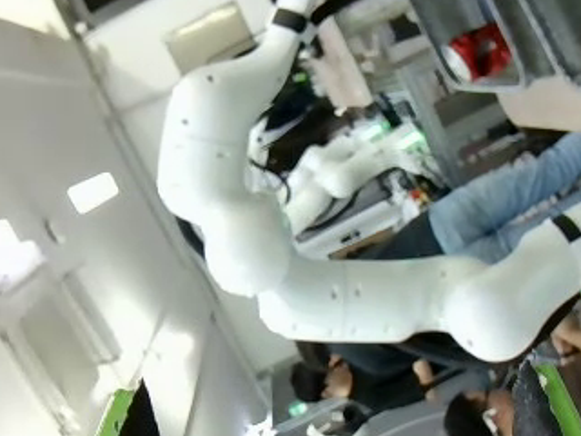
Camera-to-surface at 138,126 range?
~6.2 metres.
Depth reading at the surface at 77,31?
~5.9 metres.
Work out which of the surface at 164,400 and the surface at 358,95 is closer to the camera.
The surface at 358,95.
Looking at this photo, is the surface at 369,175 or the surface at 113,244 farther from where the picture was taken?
The surface at 113,244.
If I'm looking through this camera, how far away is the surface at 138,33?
~6.0 metres.
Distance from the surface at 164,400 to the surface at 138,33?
~3.6 metres.
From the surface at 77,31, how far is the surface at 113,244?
~2.5 metres.
